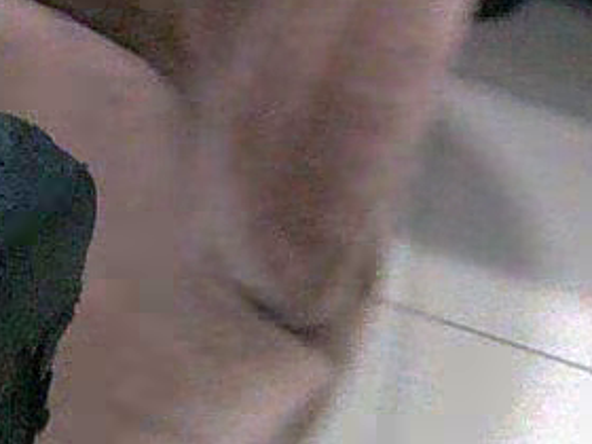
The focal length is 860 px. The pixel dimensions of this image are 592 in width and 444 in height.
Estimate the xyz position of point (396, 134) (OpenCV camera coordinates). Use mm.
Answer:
(59, -51, 500)

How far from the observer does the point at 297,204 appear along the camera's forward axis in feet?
1.75

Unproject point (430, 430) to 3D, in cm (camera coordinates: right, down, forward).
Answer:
(15.4, 23.6, 102.5)

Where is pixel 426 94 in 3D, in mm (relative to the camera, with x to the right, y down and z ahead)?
(76, -75, 501)

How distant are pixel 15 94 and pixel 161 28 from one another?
0.439ft

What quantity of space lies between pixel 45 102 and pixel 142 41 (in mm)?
117

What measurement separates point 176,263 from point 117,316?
63 millimetres

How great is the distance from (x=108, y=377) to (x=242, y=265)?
110 mm

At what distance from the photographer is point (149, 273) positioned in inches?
24.04

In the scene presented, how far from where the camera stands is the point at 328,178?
1.693 feet

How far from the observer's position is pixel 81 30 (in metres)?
0.79

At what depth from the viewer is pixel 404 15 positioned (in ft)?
1.64

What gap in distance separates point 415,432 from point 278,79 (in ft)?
2.00

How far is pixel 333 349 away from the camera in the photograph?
0.65 metres

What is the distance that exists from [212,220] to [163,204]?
6.7 cm

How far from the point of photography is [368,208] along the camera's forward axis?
51.6 cm

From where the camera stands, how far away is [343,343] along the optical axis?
66.6 centimetres

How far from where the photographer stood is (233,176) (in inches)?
22.57
